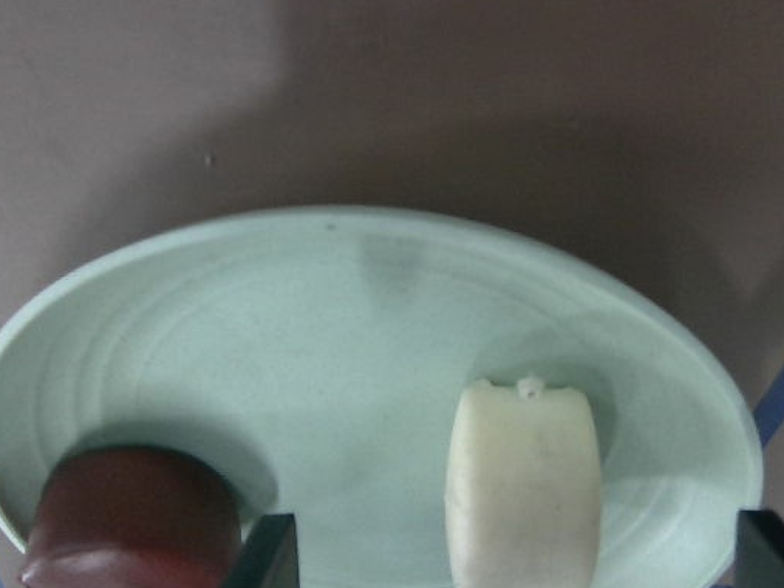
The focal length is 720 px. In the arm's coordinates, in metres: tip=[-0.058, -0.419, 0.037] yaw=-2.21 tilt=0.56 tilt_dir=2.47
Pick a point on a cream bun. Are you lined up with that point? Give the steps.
Cream bun: at (524, 489)
Spot straight below the gripper: (510, 513)
Offset right in the picture ≈ 0.003 m
Offset up in the picture ≈ 0.004 m
Picture right, in the arm's axes = (cos(yaw), sin(yaw)) = (cos(-2.21), sin(-2.21)) = (-0.597, -0.803)
Picture up, in the arm's axes = (-sin(yaw), cos(yaw)) = (0.803, -0.597)
Move = offset right × picture right + offset up × picture up = 0.003 × (-0.597, -0.803) + 0.004 × (0.803, -0.597) = (0.001, -0.005) m
New position = tip + move = (-0.058, -0.419) + (0.001, -0.005) = (-0.057, -0.424) m
Length of the move = √(0.001² + (-0.005)²) = 0.005 m
Lined up (within 0.02 m)? 0.005 < 0.02, so yes
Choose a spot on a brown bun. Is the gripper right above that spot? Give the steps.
Brown bun: at (132, 533)
Spot straight below the gripper: (510, 513)
Offset right in the picture ≈ -0.092 m
Offset up in the picture ≈ -0.015 m
Picture right, in the arm's axes = (cos(yaw), sin(yaw)) = (cos(-2.21), sin(-2.21)) = (-0.597, -0.803)
Picture up, in the arm's axes = (-sin(yaw), cos(yaw)) = (0.803, -0.597)
Move = offset right × picture right + offset up × picture up = -0.092 × (-0.597, -0.803) + (-0.015) × (0.803, -0.597) = (0.043, 0.083) m
New position = tip + move = (-0.058, -0.419) + (0.043, 0.083) = (-0.015, -0.336) m
Length of the move = √(0.043² + 0.083²) = 0.093 m
Lined up (within 0.02 m)? 0.093 ≥ 0.02, so no
